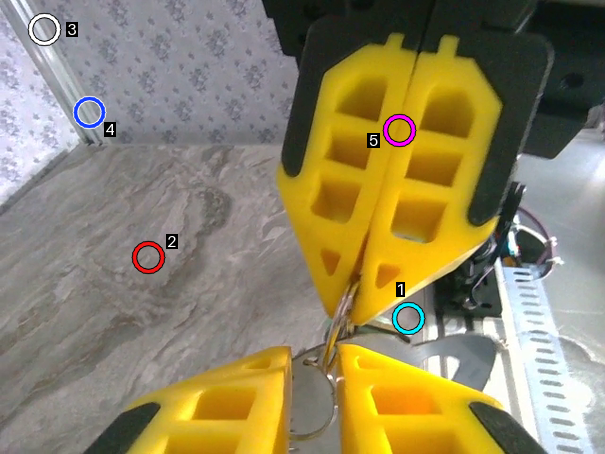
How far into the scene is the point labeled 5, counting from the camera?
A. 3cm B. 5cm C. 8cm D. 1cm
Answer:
C
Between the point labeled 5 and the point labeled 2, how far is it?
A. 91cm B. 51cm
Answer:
B
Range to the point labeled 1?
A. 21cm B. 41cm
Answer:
B
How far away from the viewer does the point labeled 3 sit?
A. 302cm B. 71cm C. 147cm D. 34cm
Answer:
B
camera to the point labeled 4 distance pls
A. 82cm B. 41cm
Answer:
A
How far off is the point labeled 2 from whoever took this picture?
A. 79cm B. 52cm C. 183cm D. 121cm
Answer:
B
